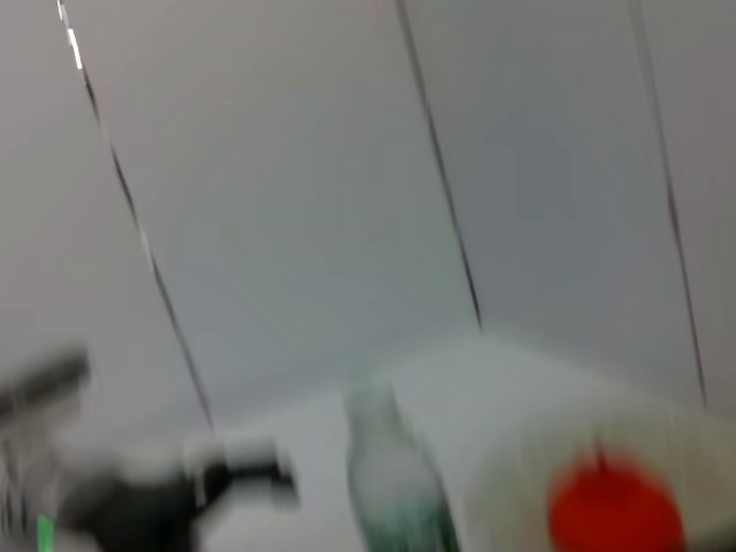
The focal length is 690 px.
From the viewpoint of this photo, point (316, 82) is 865 mm away.
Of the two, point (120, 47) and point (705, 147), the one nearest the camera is point (705, 147).
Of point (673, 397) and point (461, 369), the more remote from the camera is point (461, 369).
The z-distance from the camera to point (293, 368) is 802 mm.
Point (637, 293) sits 703 mm from the camera.
